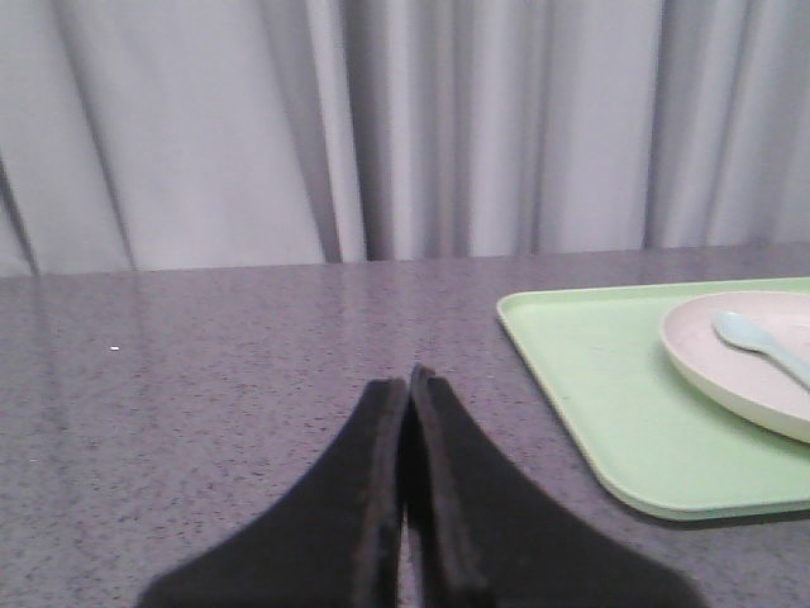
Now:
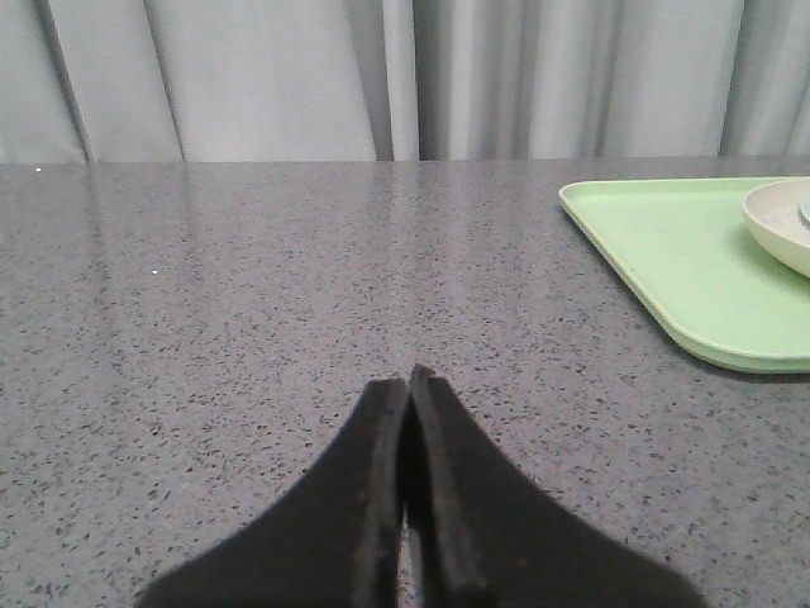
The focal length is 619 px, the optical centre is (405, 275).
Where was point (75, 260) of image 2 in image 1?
[23, 404]
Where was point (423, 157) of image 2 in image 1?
[370, 255]
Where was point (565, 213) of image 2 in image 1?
[503, 329]
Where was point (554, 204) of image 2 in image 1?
[494, 316]
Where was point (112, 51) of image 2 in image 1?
[57, 167]
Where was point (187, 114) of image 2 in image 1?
[135, 223]
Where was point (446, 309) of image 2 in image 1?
hidden
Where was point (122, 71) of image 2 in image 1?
[68, 185]
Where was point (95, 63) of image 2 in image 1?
[40, 179]
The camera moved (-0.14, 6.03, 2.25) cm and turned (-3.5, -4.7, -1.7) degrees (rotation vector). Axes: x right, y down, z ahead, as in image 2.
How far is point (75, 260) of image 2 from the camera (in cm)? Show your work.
Match in image 1: (23, 404)
Lens distortion: small
Without the rotation = (23, 404) rotated by (3.5, 4.7, 1.7) degrees = (90, 350)
Shift in y = 350 - 260 = 90 px
Pixels from centre = 350 - 275 = 75 px
Depth = (focal length · move down - pixels from centre · move ahead) / shift = (619 · 6.03 - 75 · 2.25) / 90 = (3732.57 - 168.75) / 90 = 3563.82 / 90 = 39.6 cm
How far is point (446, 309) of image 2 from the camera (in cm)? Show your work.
Match in image 1: hidden, so can't triangulate
Estimated depth ≈ 33.3 cm
